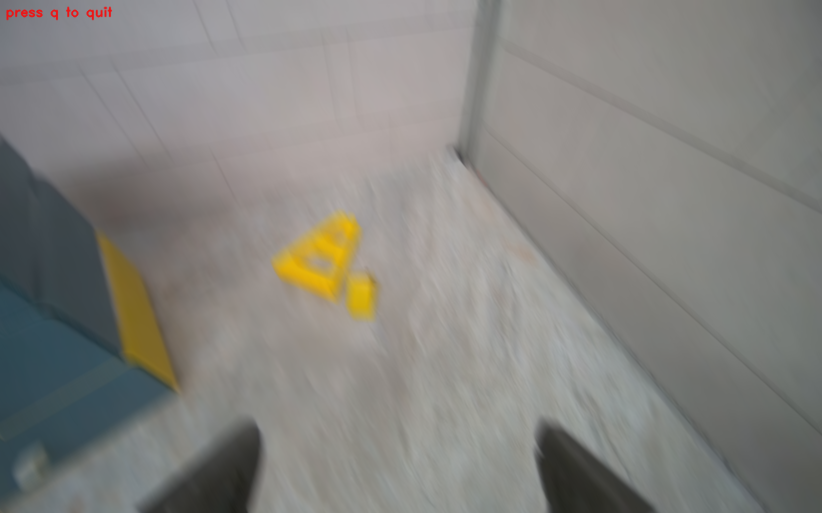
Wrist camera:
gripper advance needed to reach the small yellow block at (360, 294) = 242 millimetres
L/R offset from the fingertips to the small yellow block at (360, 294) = Left: 51 millimetres
